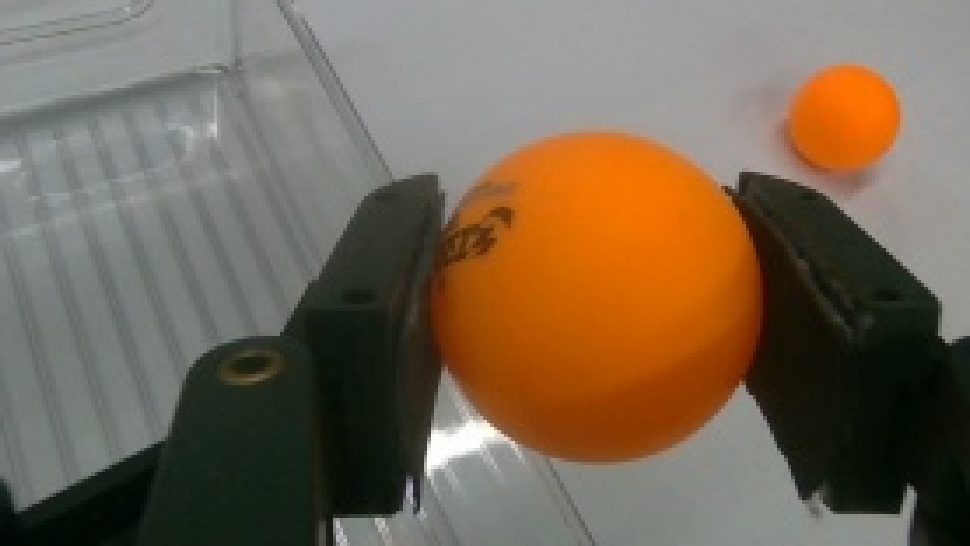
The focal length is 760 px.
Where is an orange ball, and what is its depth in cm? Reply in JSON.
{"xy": [600, 274], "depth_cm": 6.8}
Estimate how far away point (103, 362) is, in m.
0.20
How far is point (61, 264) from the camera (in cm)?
21.0
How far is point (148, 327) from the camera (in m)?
0.21
